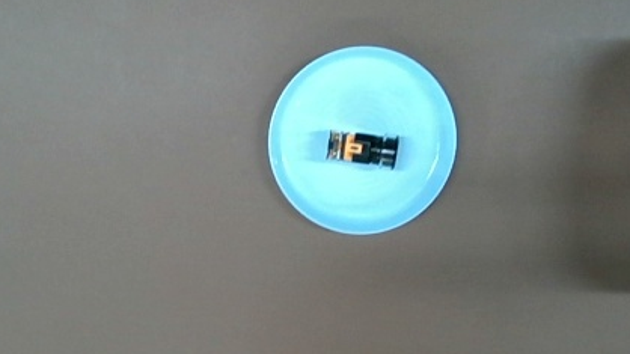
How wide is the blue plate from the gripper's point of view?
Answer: 18.7 cm
